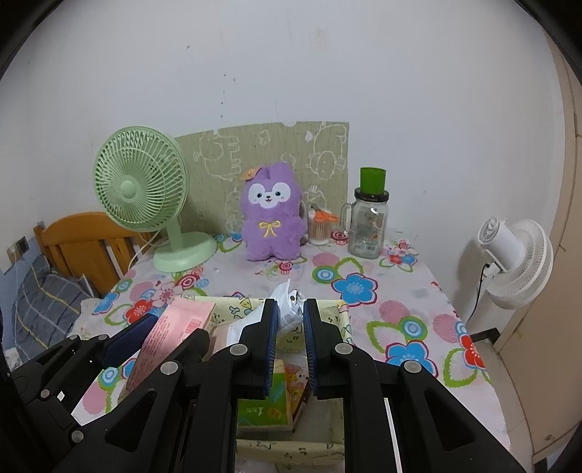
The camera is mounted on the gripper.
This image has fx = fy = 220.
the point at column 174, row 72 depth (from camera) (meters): 0.385
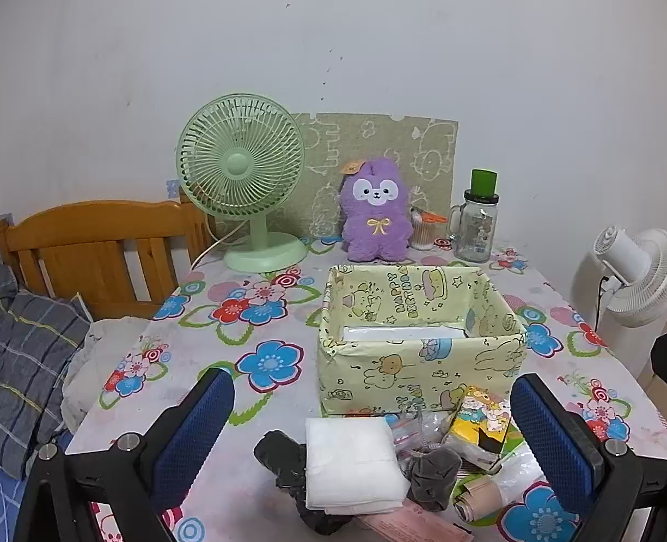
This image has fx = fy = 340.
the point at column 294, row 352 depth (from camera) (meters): 0.417
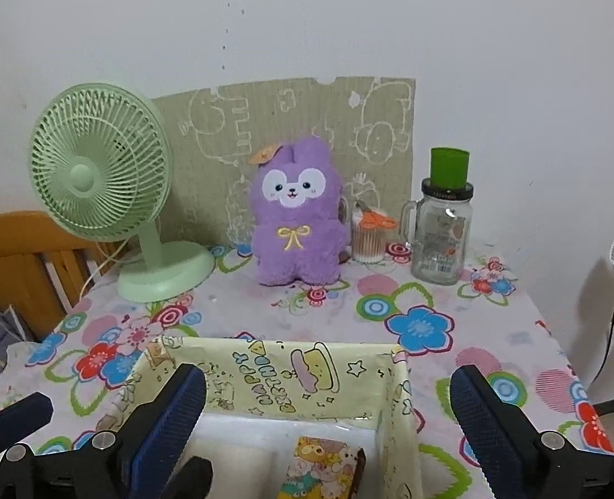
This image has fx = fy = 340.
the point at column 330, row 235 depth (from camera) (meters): 0.476
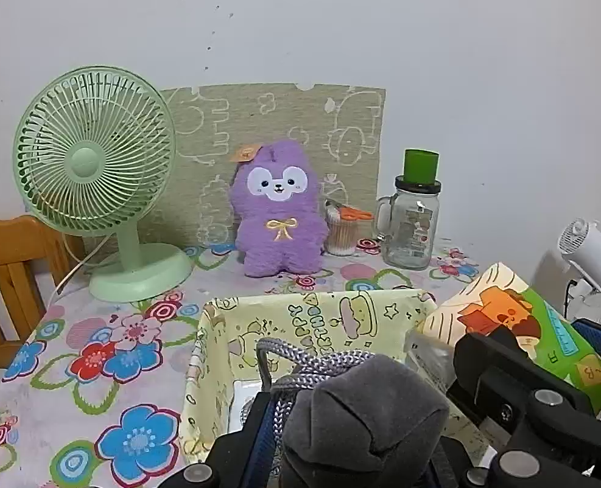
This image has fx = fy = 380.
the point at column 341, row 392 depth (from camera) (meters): 0.072
